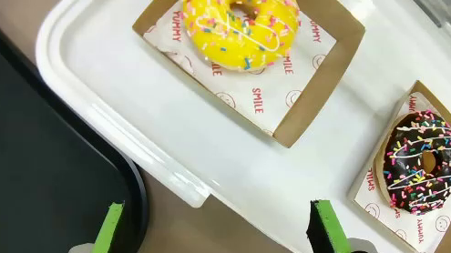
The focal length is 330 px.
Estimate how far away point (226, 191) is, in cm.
24.1
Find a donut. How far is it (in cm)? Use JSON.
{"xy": [240, 44], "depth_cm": 23.0}
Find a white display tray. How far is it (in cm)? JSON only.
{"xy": [127, 89], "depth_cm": 23.7}
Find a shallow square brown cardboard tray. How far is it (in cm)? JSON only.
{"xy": [317, 3], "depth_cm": 27.1}
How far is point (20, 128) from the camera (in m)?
0.219
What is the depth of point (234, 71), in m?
0.255
